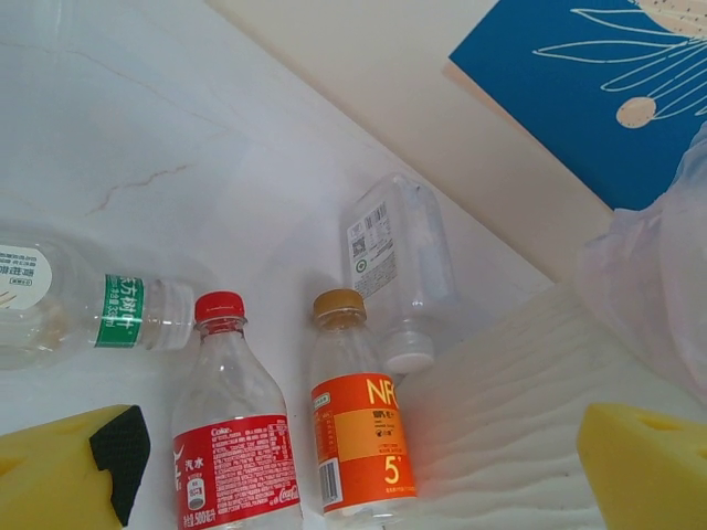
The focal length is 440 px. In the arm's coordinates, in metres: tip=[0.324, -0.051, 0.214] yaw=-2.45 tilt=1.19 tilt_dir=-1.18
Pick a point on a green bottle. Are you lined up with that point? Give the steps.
Green bottle: at (123, 315)
Going straight down, the gripper lands at: (134, 520)
Gap right in the image: about -0.042 m
Gap up in the image: about 0.086 m
Image right, in the arm's axes = (cos(yaw), sin(yaw)) = (cos(-2.45), sin(-2.45)) = (-0.770, -0.638)
Image up, in the arm's axes = (-sin(yaw), cos(yaw)) = (0.638, -0.770)
Move = gap right * image right + gap up * image up = -0.042 * (-0.770, -0.638) + 0.086 * (0.638, -0.770) = (0.087, -0.039) m
New position = tip + move = (0.324, -0.051) + (0.087, -0.039) = (0.411, -0.090) m
Length of the move = sqrt(0.087^2 + (-0.039)^2) = 0.095 m
Lined up (within 0.02 m)? 0.095 >= 0.02, so no
